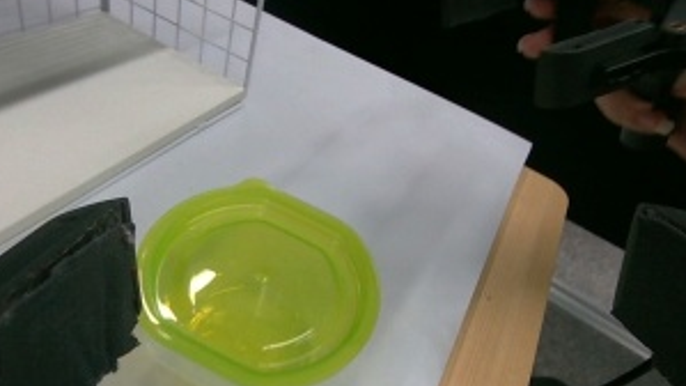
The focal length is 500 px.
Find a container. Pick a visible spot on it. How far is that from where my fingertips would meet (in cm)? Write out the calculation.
Where the fingertips would meet: at (373, 235), depth ≈ 11.4 cm
Container: at (258, 290), depth ≈ 22.0 cm
Forward = object depth − fingertip depth = 22.0 − 11.4 = 10.6 cm
Right of the fingertips ≈ -4.2 cm
Down from the fingertips ≈ 3.1 cm
Total distance = √(forward² + right² + down²) = √(10.6² + (-4.2)² + 3.1²) = 11.8 cm
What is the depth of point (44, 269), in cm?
6.4
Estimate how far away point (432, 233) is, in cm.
36.1
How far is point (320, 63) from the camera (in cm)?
50.5
